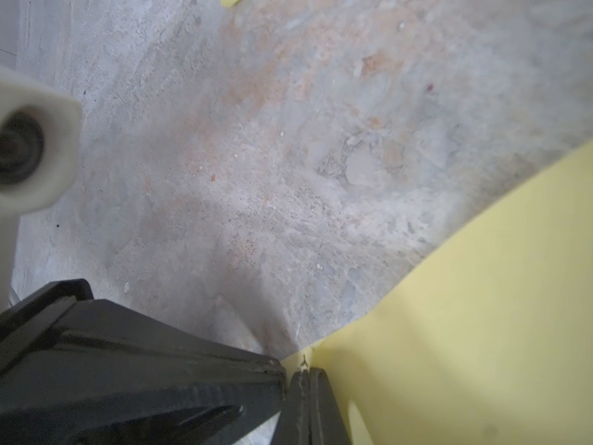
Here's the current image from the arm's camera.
Query: I want the one farther from the camera, the point at (566, 153) or the point at (309, 125).
Result: The point at (309, 125)
Query: I want the one farther from the camera, the point at (129, 117) or the point at (255, 191).
Result: The point at (129, 117)
Query: I want the one farther from the camera, the point at (14, 16) or the point at (205, 147).
Result: The point at (14, 16)
Query: For this image, determine the depth of the point at (311, 101). Report lengths in mm. Roughly is fine.
Result: 104 mm
